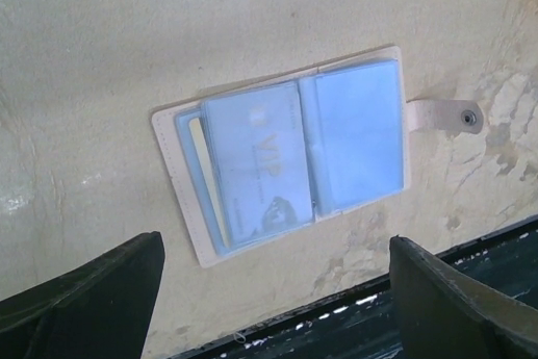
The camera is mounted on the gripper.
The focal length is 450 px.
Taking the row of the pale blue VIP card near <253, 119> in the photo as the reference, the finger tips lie below it.
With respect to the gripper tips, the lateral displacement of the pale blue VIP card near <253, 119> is 18 mm to the left.
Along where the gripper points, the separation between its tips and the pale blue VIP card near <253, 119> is 113 mm.
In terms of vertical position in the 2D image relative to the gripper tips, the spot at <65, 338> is further down.
